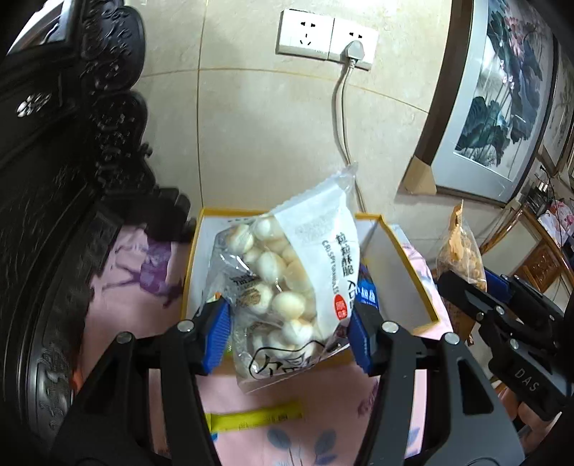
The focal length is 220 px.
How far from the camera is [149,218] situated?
0.369m

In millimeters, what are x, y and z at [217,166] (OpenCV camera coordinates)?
(-139, -123, 414)

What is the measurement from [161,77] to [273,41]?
20.2 centimetres

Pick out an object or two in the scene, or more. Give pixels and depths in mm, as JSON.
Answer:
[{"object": "white puff-ball bag", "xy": [287, 287], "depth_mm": 87}, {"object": "yellow box", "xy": [409, 272], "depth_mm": 305}]

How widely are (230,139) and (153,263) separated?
0.919 feet

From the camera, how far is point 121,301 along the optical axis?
296 mm

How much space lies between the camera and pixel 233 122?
35.9 cm

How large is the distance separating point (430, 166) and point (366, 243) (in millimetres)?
242

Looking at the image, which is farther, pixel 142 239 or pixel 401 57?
pixel 142 239

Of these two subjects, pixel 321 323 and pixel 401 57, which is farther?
pixel 401 57

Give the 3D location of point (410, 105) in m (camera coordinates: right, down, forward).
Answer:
(0.262, -0.261, 0.361)

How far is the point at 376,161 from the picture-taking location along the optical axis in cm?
45.0

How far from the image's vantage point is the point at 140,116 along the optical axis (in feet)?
0.808

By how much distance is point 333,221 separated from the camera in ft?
0.296

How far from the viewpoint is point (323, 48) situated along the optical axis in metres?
0.276

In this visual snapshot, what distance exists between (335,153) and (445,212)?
18.49 inches

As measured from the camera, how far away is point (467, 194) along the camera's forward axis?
506 mm

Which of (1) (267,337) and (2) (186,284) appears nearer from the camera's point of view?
(1) (267,337)
